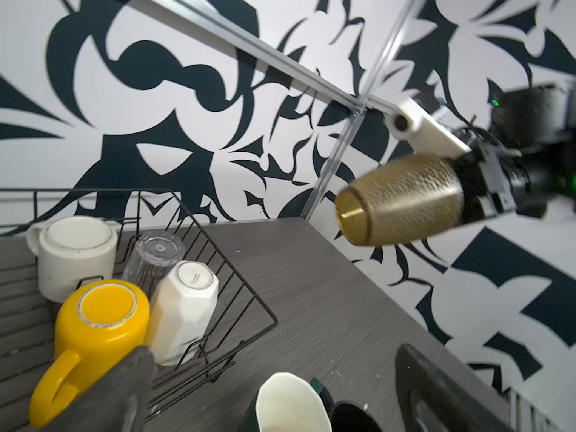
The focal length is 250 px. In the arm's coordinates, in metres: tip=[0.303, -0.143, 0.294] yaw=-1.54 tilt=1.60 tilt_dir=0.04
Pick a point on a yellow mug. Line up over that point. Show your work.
Yellow mug: pixel (102, 321)
Spot straight below the gripper: below the image
Error right in the image: about -0.102 m
Error up in the image: about 0.105 m
Image right, in the arm's axes = (cos(yaw), sin(yaw)) = (cos(-1.54), sin(-1.54)) = (0.031, -1.000)
Image up, in the arm's axes = (-sin(yaw), cos(yaw)) = (1.000, 0.031)
Move = error right * image right + error up * image up = -0.102 * (0.031, -1.000) + 0.105 * (1.000, 0.031) = (0.102, 0.105) m
Goal = tip + move = (0.303, -0.143) + (0.102, 0.105) = (0.405, -0.038) m
Length of the move = sqrt(0.102^2 + 0.105^2) = 0.146 m
Already lined up (within 0.02 m)? 0.146 >= 0.02, so no
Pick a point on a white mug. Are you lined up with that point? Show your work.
White mug: pixel (71, 244)
Spot straight below the gripper: below the image
Error right in the image: about -0.190 m
Error up in the image: about 0.201 m
Image right, in the arm's axes = (cos(yaw), sin(yaw)) = (cos(-1.54), sin(-1.54)) = (0.031, -1.000)
Image up, in the arm's axes = (-sin(yaw), cos(yaw)) = (1.000, 0.031)
Move = error right * image right + error up * image up = -0.190 * (0.031, -1.000) + 0.201 * (1.000, 0.031) = (0.195, 0.196) m
Goal = tip + move = (0.303, -0.143) + (0.195, 0.196) = (0.498, 0.053) m
Length of the move = sqrt(0.195^2 + 0.196^2) = 0.276 m
Lined up (within 0.02 m)? 0.276 >= 0.02, so no
